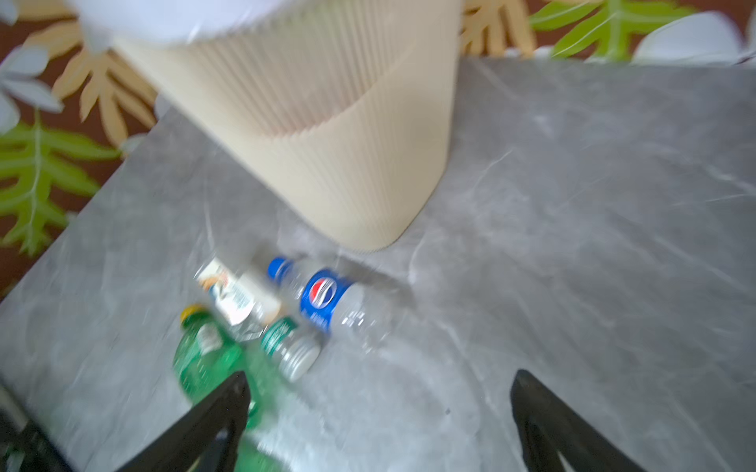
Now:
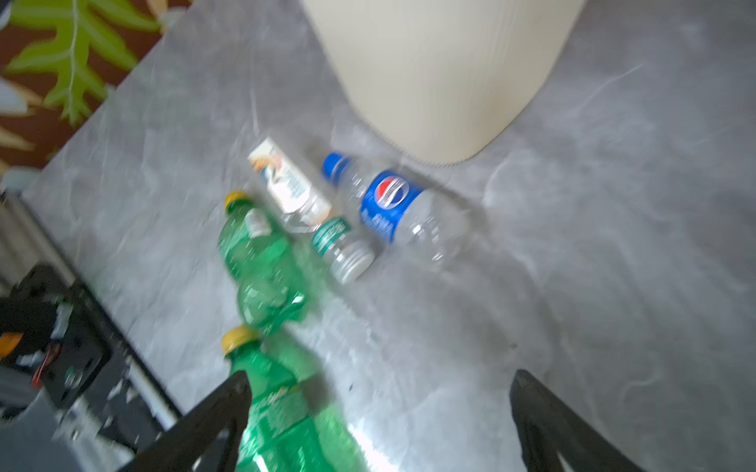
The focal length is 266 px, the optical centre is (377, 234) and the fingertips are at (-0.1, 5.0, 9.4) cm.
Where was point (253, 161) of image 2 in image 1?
[202, 282]
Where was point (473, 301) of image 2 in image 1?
[409, 374]
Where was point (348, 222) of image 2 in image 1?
[293, 320]
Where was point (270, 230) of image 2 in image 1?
[221, 343]
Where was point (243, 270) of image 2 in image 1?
[196, 388]
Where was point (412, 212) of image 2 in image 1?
[341, 307]
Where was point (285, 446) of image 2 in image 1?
out of view
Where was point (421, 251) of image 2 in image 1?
[360, 335]
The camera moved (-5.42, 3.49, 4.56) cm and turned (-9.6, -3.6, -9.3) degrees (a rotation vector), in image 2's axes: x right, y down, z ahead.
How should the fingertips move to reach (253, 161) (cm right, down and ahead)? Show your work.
In image 1: (202, 282)
Lens distortion: small, but non-square pixels can throw off triangulation
Estimated depth ≈ 26.0 cm
Right of the camera ≈ -12.1 cm
Down from the camera ≈ -6.7 cm
From the fingertips = (right, down, depth) − fingertips = (-12.1, -6.7, 26.0) − (-0.1, 5.0, 9.4) = (-12.0, -11.7, 16.6) cm
Between the fingers? no
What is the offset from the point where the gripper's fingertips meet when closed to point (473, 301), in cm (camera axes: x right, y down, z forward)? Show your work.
In image 1: (409, 374)
Lens distortion: small
Corrected for the turn = (409, 374) rotated by (9.6, 3.6, 9.3) degrees = (405, 326)
Parallax in x = 405 − 473 = -68 px
Pixels from centre = 405 − 377 = 28 px
Depth = (focal length × move right − pixels from centre × move ahead) / parallax = (266 × (-5.42) − 28 × 4.56) / (-68) = (-1441.72 − 127.68) / (-68) = -1569.4 / (-68) = 23.1 cm
Right of the camera ≈ 8.4 cm
Down from the camera ≈ 5.4 cm
From the fingertips = (right, down, depth) − fingertips = (8.4, 5.4, 23.1) − (-0.1, 5.0, 9.4) = (8.5, 0.4, 13.7) cm
Between the fingers? no
